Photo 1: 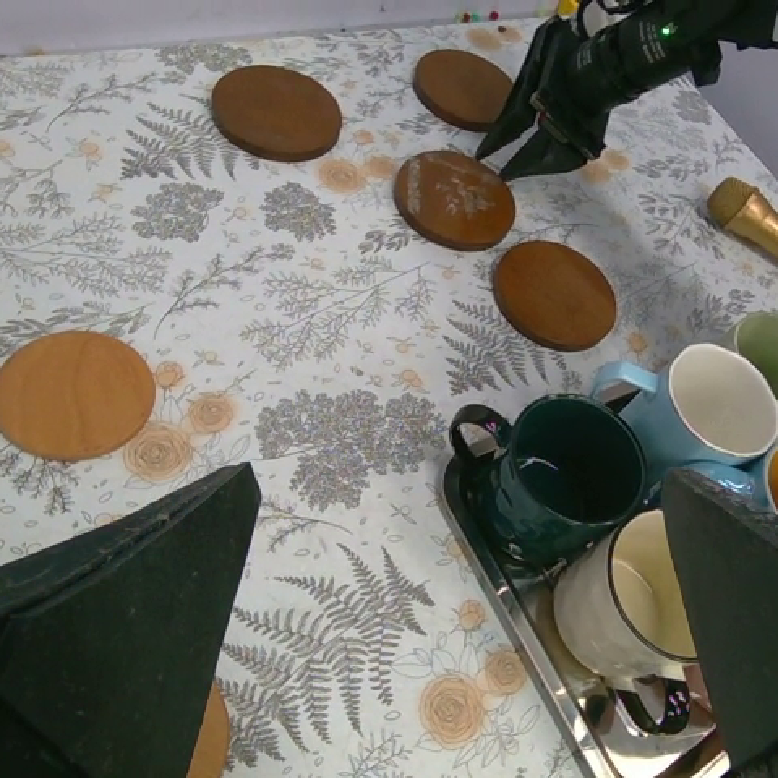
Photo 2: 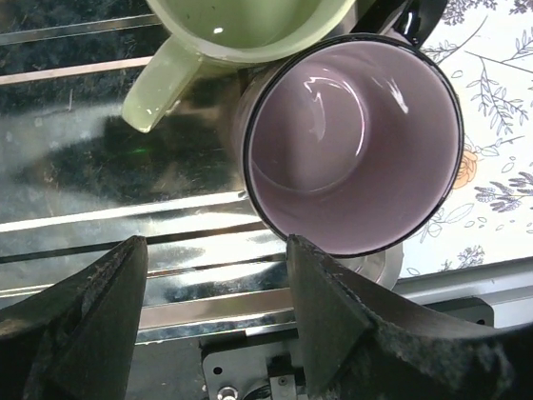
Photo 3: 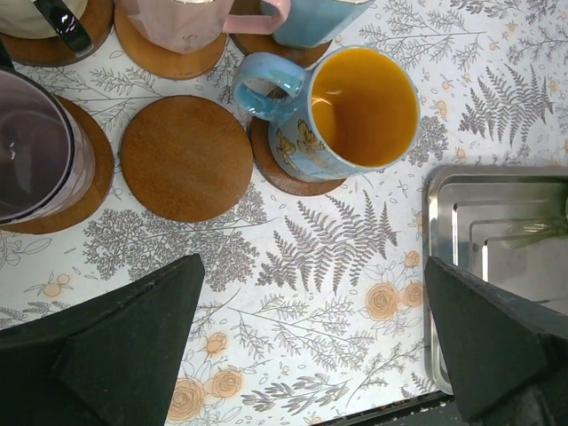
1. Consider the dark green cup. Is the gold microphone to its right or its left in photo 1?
right
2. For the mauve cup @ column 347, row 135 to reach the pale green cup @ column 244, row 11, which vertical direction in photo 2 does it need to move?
up
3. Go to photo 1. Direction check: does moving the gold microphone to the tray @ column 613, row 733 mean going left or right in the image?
left
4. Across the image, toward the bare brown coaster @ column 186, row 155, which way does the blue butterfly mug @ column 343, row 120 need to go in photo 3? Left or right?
left
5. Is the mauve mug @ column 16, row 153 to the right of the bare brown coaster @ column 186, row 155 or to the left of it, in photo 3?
left
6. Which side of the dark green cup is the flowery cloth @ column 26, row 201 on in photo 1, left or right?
left
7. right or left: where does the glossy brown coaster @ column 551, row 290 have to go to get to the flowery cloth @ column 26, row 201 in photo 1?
left
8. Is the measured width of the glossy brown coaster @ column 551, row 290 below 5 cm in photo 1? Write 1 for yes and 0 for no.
0
